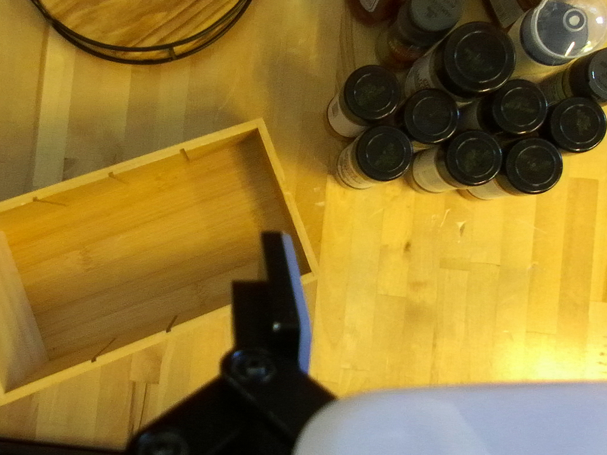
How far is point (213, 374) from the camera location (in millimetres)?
571

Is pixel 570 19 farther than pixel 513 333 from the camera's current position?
No

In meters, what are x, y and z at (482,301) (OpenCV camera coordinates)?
(0.165, 0.069, 0.603)

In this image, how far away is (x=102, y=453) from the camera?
55.2 centimetres

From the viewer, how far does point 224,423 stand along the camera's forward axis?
10.1 centimetres

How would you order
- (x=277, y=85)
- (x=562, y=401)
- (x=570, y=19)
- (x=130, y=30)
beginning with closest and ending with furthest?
(x=562, y=401), (x=570, y=19), (x=130, y=30), (x=277, y=85)

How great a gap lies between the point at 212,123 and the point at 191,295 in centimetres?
16.6

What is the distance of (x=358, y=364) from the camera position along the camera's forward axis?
58.8cm

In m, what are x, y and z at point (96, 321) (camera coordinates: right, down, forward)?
(-0.195, 0.089, 0.549)

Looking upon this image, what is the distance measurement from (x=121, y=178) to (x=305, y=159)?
0.18 m

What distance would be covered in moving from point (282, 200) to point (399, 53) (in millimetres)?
167

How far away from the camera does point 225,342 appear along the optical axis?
1.876ft

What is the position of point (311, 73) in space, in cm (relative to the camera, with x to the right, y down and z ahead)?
(0.6, -14.9, 58.6)

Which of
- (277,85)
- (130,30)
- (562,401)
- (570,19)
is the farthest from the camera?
(277,85)

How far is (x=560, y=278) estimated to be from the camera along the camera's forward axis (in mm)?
613

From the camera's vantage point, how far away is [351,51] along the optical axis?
0.59 meters

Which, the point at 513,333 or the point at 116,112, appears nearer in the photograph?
the point at 116,112

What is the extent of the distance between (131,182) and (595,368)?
46.6 cm

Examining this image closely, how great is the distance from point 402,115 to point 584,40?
136mm

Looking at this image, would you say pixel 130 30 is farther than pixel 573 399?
Yes

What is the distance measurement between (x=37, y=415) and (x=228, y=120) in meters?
0.34

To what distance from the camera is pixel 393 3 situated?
54.4 centimetres

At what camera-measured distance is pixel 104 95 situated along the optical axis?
561 mm
